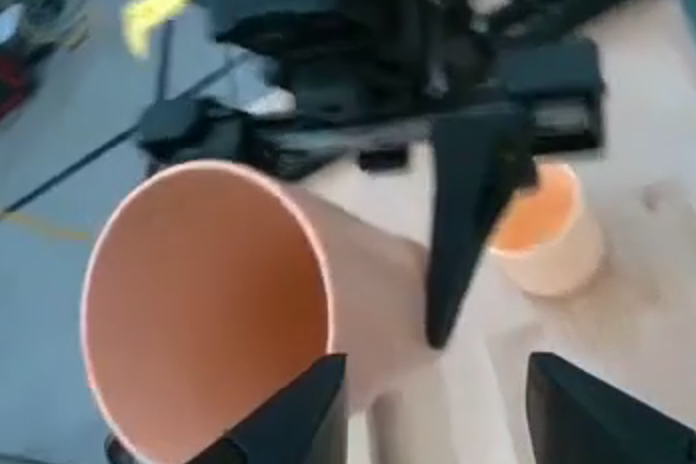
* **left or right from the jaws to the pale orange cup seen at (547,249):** Right.
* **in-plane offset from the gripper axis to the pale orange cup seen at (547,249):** Right 0.10 meters / down 0.08 meters.
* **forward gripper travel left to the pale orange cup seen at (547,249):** 0.34 meters.
